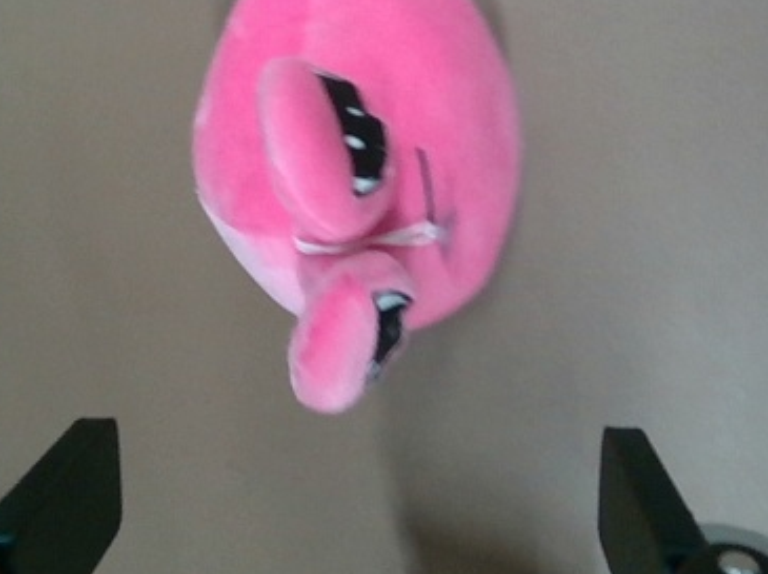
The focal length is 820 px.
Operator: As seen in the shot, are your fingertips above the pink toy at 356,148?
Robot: no
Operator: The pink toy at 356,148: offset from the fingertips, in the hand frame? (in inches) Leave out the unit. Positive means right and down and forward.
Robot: (-0.3, -2.4, +4.0)
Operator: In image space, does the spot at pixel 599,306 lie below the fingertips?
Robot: no
